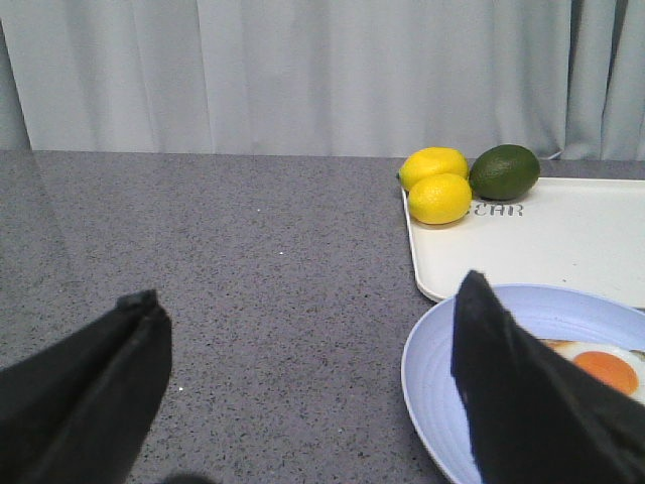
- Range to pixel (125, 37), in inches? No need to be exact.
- Approx. 27in.
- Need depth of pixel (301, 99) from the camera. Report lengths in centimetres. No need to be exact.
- Approx. 73cm.
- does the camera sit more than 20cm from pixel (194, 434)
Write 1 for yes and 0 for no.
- 1
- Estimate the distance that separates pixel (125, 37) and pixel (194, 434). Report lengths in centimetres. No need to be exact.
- Approx. 57cm.
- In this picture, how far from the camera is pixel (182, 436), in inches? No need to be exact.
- Approx. 13in.
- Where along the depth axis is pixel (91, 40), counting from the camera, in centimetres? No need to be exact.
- Approx. 70cm.
